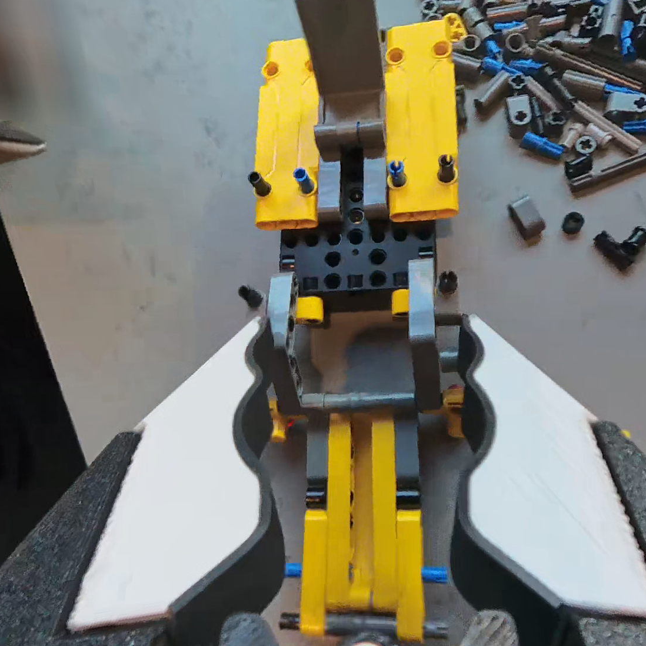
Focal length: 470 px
| Distance (pixel (x=627, y=388), the grey table at pixel (x=148, y=97)) | 24.5 centimeters |
| larger camera distance the grey table at pixel (x=148, y=97) or pixel (x=567, y=469) | the grey table at pixel (x=148, y=97) |
| closer to viewer pixel (x=243, y=299) vs pixel (x=335, y=556) | pixel (x=335, y=556) |
| straight-line distance pixel (x=405, y=408) to pixel (x=243, y=299) | 8.4 centimeters |
